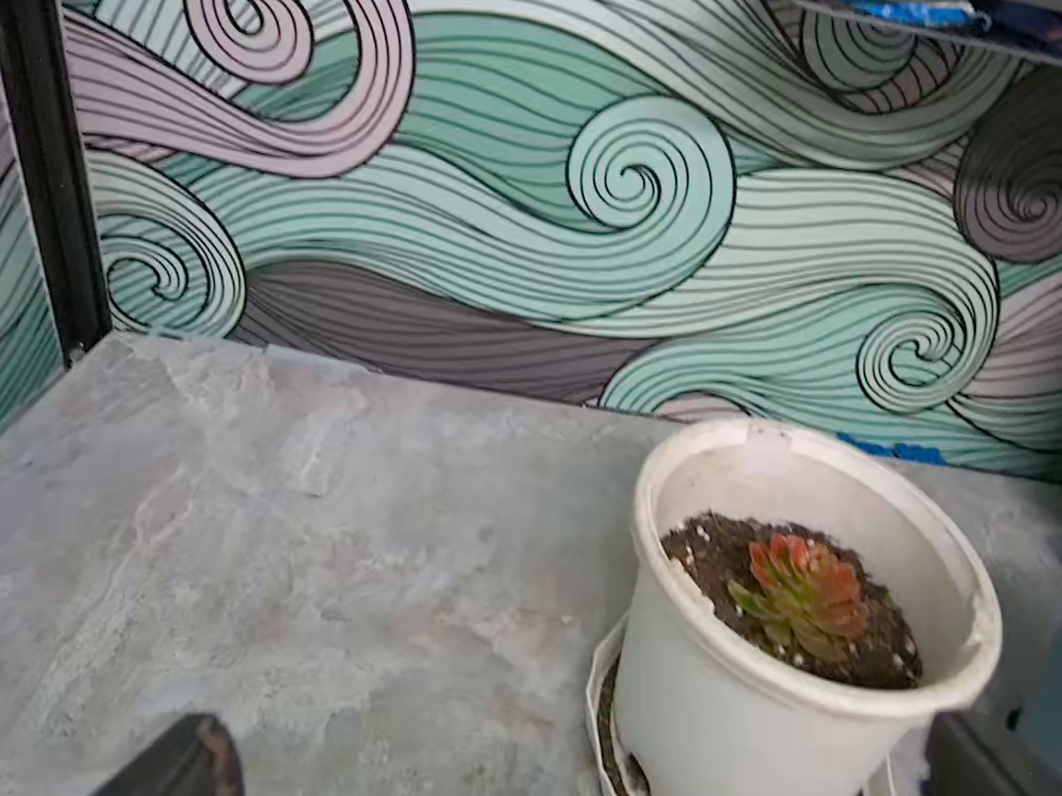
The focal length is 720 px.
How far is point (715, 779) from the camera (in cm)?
31.7
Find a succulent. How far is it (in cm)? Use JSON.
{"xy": [811, 610], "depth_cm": 33.7}
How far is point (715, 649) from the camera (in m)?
0.279
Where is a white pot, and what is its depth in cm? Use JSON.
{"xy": [755, 743], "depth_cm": 29.4}
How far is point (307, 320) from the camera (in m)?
0.614
